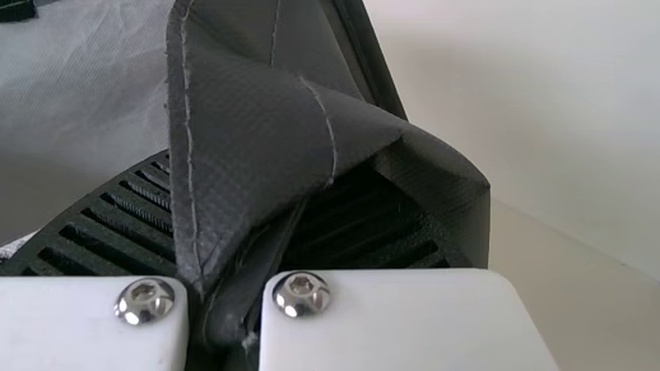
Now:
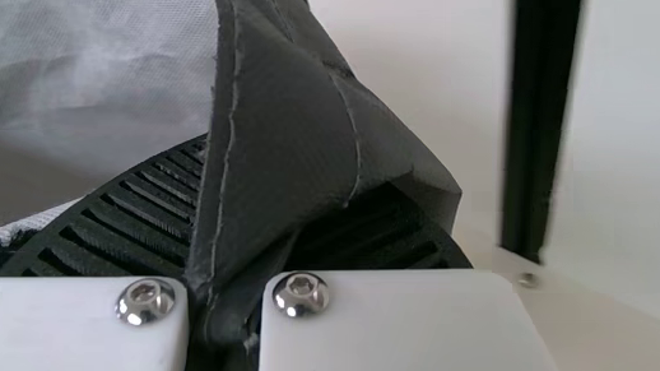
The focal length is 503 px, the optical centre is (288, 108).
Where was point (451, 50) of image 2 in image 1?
[633, 49]
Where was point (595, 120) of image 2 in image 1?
out of view
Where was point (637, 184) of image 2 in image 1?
out of view
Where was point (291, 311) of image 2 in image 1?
moved
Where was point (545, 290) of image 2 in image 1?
out of view
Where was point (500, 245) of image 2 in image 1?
out of view
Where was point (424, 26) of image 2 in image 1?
[599, 20]
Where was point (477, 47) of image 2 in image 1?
out of view
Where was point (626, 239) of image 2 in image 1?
out of view
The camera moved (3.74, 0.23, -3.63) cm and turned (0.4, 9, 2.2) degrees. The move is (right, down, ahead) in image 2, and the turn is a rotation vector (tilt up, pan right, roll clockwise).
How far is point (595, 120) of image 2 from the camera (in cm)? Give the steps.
In image 1: out of view, so can't triangulate
Estimated depth ≈ 31.5 cm
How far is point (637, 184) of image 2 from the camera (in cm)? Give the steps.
In image 1: out of view, so can't triangulate
Estimated depth ≈ 32.4 cm
